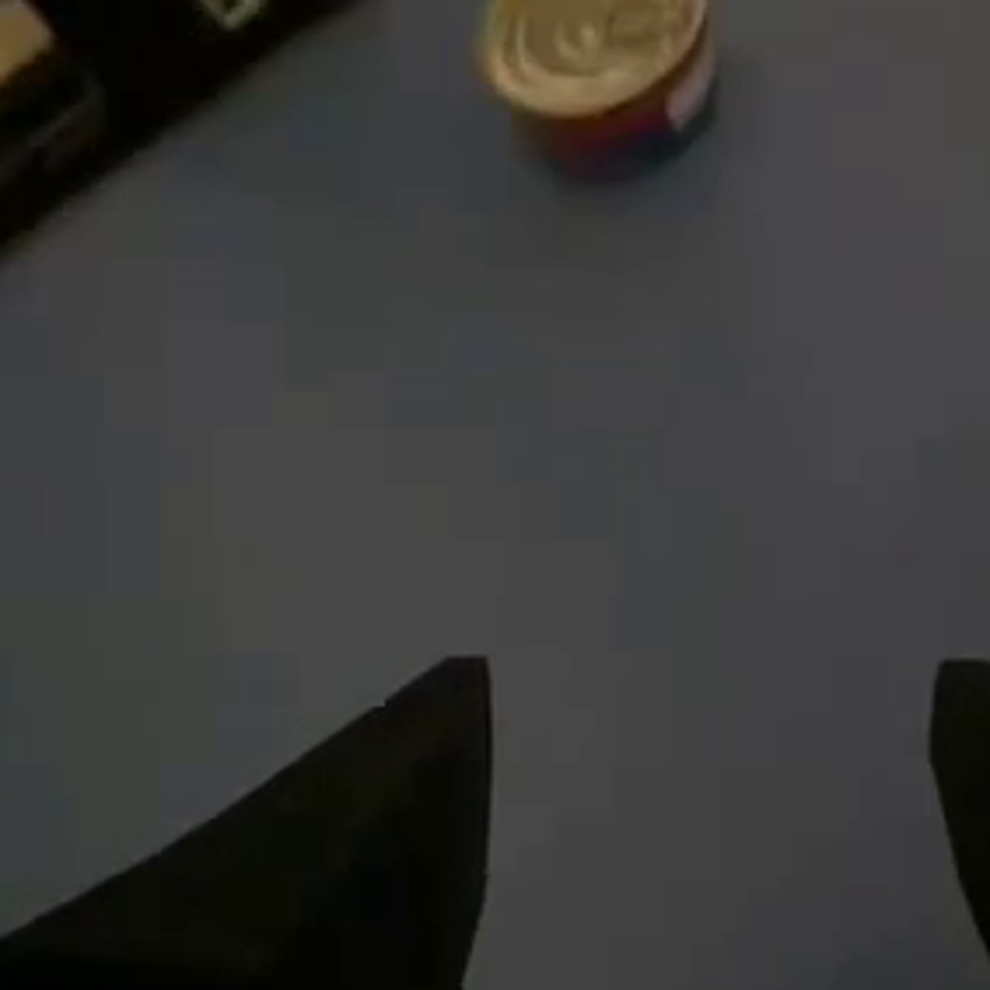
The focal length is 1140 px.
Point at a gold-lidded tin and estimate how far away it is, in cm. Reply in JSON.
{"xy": [596, 57], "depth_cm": 40.5}
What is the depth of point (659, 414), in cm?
38.8
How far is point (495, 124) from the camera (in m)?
0.459
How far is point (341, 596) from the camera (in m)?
0.393
